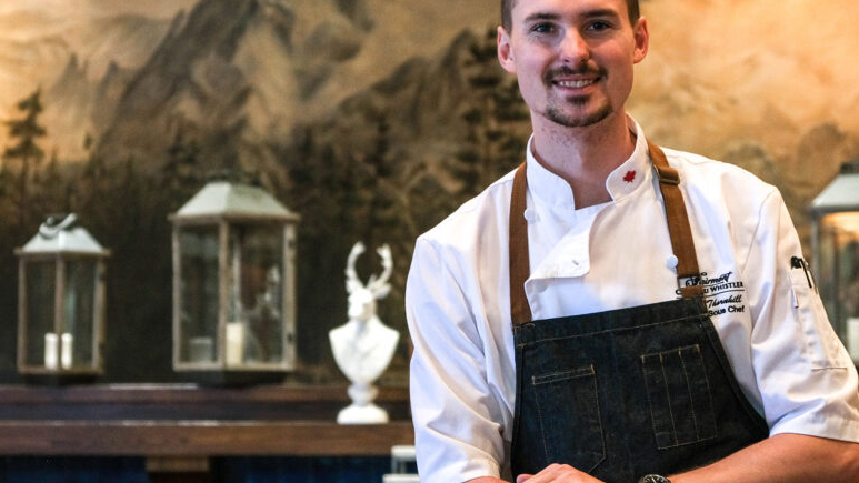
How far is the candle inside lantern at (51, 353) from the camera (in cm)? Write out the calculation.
Edges: (50, 332), (50, 369)
Physical size: about 14.3 cm
Size in the image = 369 - 332 = 37 px
Focal length: about 1380 px
Depth = focal length * physical size / size in the image = 1380 * 14.3 / 37 = 533.4 cm
